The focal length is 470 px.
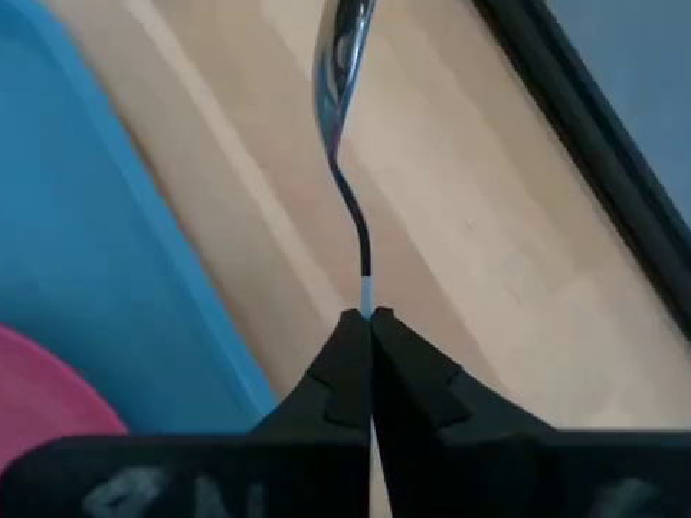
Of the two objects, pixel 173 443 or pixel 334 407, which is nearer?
pixel 173 443

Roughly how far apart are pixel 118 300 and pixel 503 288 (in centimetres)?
19.3

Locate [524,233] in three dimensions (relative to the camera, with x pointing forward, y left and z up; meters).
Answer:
(0.250, -0.093, 0.013)

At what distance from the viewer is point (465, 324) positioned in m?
0.244

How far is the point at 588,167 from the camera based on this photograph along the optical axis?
0.825ft

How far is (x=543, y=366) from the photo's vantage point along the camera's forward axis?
0.815ft

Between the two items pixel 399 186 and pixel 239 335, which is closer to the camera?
pixel 239 335

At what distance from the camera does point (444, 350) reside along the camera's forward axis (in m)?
0.241

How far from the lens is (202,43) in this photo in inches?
9.10

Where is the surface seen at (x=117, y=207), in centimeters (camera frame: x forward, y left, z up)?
(21.9, 11.1, 2.5)

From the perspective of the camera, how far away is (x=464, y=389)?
0.225 ft

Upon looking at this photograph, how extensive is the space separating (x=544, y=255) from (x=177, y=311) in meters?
0.189

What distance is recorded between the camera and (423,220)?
243 millimetres

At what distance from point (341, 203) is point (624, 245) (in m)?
0.152

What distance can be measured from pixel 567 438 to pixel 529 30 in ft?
0.839

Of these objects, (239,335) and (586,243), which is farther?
(586,243)

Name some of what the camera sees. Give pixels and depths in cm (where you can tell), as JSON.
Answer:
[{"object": "handle", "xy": [367, 295]}, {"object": "silver bowl", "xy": [341, 58], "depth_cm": 9.5}, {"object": "spoon", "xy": [344, 87], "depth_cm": 9.6}]

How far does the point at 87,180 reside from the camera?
0.218 metres
